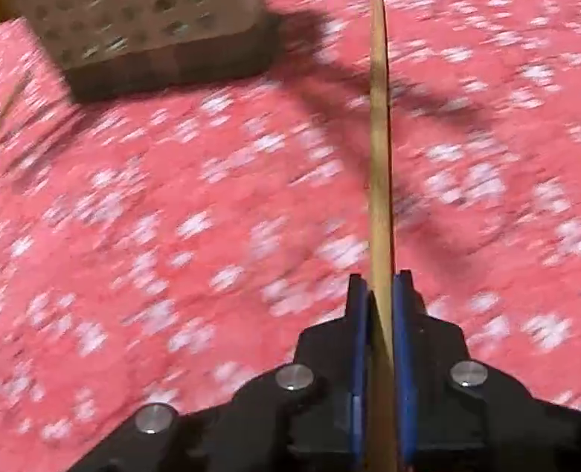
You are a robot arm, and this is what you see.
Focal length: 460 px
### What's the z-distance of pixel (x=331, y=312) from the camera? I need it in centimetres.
Close to 13.5 cm.

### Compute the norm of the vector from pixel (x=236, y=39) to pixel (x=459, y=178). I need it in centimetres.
It's about 12.0 cm.

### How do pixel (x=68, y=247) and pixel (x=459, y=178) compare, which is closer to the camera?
It's pixel (x=459, y=178).

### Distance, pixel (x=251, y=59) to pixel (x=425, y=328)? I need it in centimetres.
Estimated: 16.2 cm.

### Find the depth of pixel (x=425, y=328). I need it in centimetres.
Pixel (x=425, y=328) sits about 9.1 cm away.

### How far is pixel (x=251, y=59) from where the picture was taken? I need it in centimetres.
Approximately 20.6 cm.

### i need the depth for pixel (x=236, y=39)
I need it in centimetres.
Roughly 19.7 cm.

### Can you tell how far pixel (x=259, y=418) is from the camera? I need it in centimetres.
7.2 cm, roughly.

